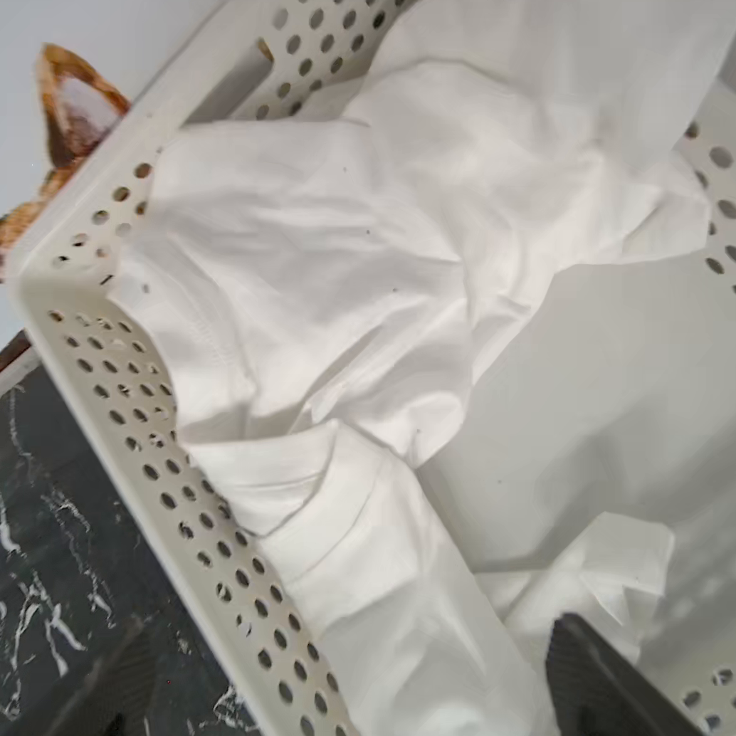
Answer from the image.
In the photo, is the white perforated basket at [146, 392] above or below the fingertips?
above
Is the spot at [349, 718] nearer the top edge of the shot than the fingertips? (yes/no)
no
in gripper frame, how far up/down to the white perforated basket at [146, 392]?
down: 3.3 centimeters
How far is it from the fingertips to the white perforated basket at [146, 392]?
18.9 centimeters
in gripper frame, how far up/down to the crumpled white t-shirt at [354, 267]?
up: 2.8 centimeters
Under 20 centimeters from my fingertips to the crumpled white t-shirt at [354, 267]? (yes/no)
yes
